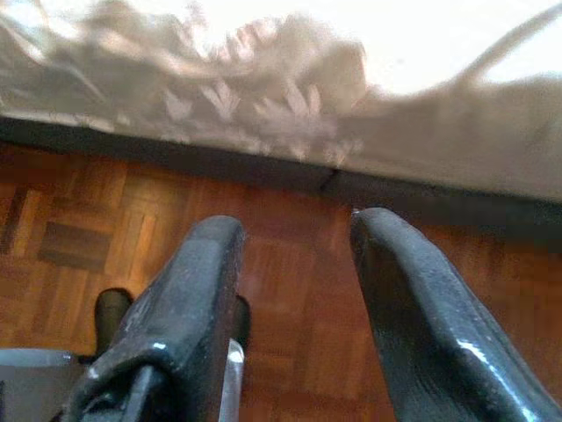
Prompt: The spot at pixel (418, 299) closer than the spot at pixel (518, 141)?
Response: Yes

Prompt: In this photo, does the spot at pixel (259, 85) lie less than 60 cm from the point the shot was taken from?
Response: Yes

Prompt: What distance separates the grey leaf-patterned sheet @ (263, 106) from the camera? A rough figure will do.
Response: Around 34 cm

